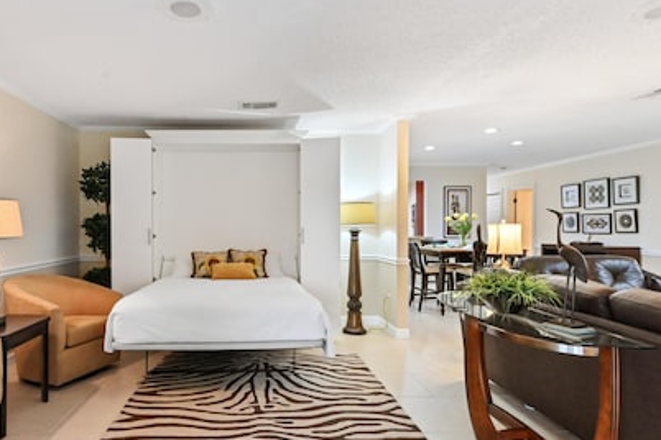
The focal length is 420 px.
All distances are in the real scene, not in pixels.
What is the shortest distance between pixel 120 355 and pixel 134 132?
8.86ft

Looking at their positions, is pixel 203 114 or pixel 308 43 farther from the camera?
pixel 203 114

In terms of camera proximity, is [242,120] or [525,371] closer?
[525,371]

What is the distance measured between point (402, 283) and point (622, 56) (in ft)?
8.88

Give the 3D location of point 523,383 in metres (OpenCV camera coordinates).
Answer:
(1.22, 1.08, 3.03)

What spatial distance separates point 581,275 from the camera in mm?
2551

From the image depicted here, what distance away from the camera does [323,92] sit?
3.93 m

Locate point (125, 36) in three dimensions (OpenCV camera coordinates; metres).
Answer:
(-1.34, -1.19, 2.57)

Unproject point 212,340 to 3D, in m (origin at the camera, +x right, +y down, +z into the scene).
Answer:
(-0.90, 0.91, 3.03)

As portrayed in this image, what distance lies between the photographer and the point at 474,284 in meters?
2.59

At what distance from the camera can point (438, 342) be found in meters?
4.80

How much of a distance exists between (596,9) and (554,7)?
0.25 metres

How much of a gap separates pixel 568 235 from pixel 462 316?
7.21 meters

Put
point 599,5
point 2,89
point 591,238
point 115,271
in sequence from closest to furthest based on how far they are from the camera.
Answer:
point 599,5 < point 2,89 < point 115,271 < point 591,238

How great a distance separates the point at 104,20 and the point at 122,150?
7.32 ft

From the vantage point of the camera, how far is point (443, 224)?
9213 mm

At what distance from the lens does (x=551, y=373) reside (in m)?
2.76

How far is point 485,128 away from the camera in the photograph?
5.82 meters

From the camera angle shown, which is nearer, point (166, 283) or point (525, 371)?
point (525, 371)

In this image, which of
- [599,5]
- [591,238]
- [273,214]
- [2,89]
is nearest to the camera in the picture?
[599,5]

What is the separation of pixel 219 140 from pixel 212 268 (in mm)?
1421

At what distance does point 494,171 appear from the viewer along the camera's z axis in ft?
34.3

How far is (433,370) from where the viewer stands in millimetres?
3856
